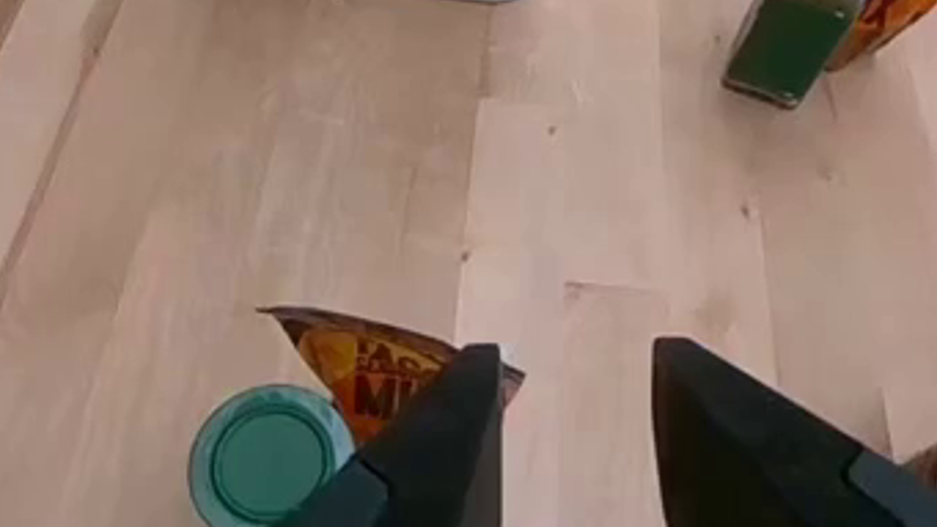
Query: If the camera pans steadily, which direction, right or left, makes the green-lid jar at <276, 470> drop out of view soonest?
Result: right
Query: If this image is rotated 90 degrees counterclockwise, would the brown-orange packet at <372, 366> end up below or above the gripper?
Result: below
